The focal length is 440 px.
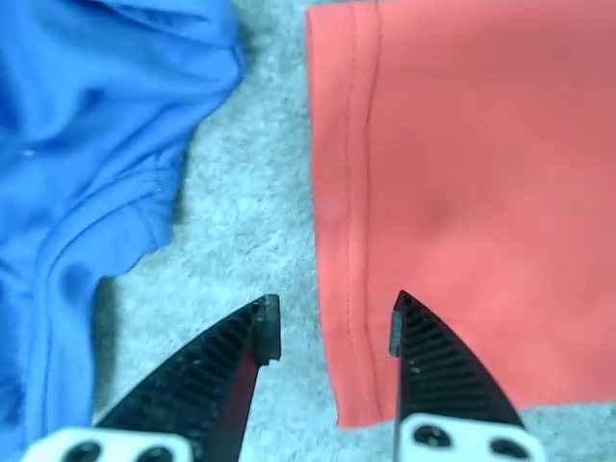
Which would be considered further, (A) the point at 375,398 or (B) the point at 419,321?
(A) the point at 375,398

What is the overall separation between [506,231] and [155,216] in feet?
0.38

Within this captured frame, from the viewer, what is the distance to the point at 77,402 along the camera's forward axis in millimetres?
158

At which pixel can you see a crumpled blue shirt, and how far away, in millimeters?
(88, 144), 128 millimeters

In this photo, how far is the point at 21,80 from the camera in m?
0.12

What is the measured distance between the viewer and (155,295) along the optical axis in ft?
0.52

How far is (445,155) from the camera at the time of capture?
0.14m

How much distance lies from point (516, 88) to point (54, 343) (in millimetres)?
165

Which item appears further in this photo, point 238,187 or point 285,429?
point 285,429

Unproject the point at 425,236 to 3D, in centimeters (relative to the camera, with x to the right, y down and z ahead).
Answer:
(4.5, 0.3, 15.1)

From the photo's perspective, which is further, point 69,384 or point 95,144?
point 69,384

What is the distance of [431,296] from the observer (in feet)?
0.54

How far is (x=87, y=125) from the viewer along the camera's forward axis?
0.12 metres

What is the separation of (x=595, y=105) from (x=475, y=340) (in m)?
0.10

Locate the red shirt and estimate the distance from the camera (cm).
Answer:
(462, 192), 14.4 cm

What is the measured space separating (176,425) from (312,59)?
0.315 feet

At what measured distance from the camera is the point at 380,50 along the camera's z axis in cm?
12.1

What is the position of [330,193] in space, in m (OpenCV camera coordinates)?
(0.011, -0.011, 0.142)

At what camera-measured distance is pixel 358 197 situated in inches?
5.63
